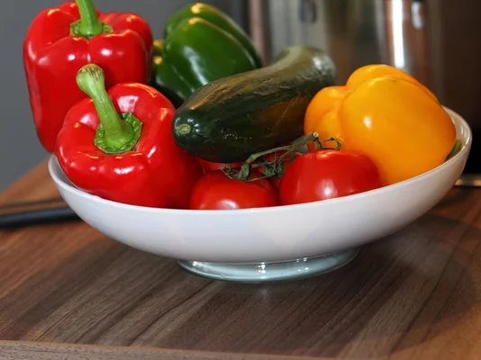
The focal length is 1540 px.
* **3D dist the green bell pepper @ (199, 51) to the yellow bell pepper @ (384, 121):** 19 cm
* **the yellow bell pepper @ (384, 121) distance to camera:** 103 cm
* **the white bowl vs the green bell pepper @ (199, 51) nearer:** the white bowl
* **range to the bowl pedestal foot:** 104 cm
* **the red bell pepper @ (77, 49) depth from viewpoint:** 112 cm
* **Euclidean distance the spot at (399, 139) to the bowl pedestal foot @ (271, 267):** 12 cm
